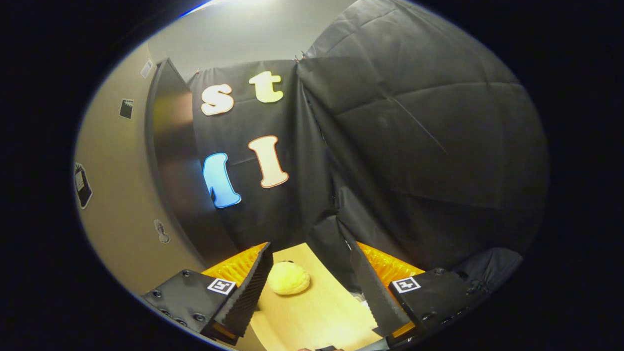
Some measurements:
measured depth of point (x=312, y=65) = 67.8 cm.
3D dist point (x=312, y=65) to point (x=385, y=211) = 91.8 cm.
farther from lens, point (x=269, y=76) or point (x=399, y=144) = Point (x=269, y=76).
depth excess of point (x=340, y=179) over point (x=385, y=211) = 23.6 cm.
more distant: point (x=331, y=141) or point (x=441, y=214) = Point (x=331, y=141).
